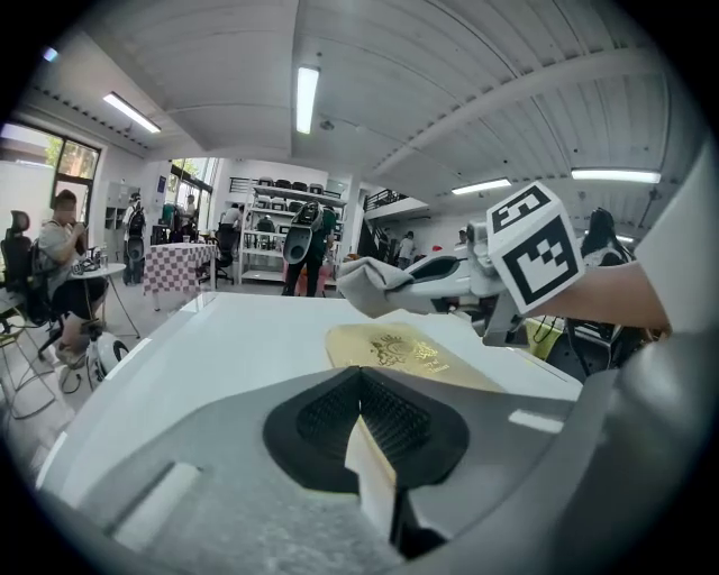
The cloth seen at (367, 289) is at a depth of 0.21 m.
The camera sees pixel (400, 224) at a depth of 6.27 m.
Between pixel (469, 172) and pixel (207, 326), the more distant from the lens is pixel (469, 172).
